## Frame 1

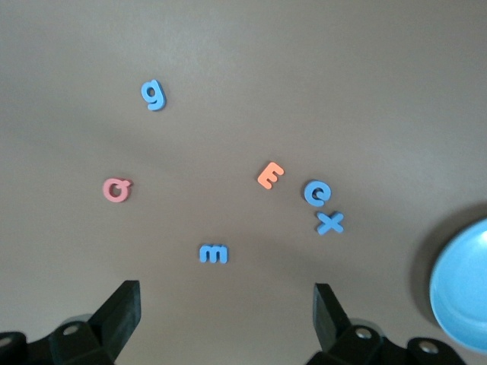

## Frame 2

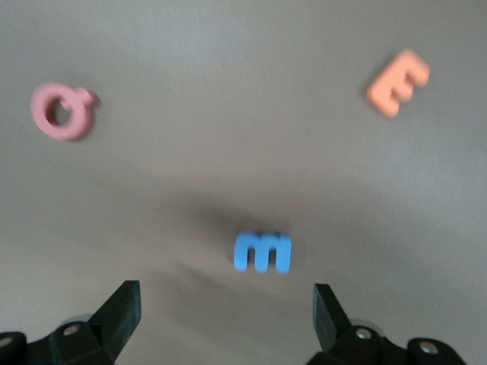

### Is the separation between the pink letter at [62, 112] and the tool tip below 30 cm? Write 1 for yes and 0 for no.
1

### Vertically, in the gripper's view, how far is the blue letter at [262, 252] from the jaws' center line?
up by 1.6 cm

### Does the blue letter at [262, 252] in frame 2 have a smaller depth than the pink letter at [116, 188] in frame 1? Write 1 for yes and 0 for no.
1

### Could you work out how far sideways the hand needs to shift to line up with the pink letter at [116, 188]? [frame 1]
left by 16.2 cm

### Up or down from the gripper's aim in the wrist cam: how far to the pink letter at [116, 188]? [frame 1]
up by 3.8 cm

